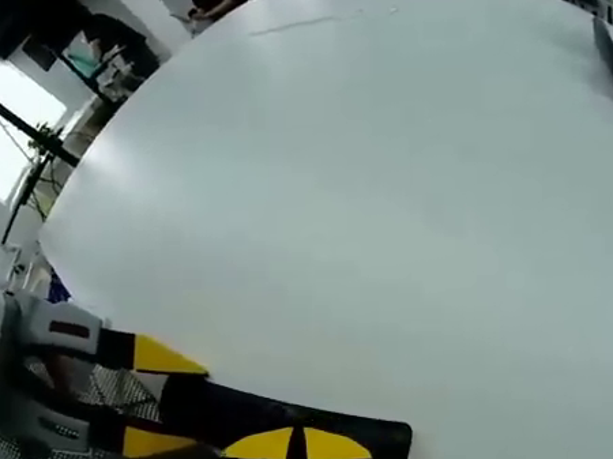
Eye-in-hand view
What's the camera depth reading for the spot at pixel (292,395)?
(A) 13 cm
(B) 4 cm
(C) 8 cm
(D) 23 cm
A
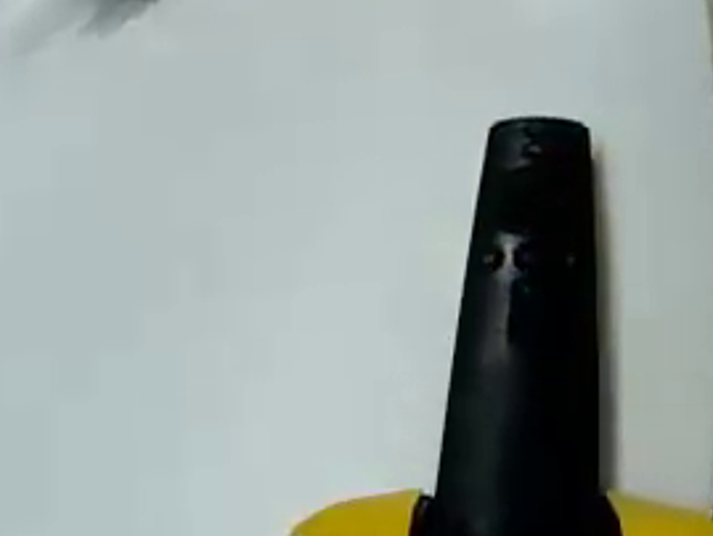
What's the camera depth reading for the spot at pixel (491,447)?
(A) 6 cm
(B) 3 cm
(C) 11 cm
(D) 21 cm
C
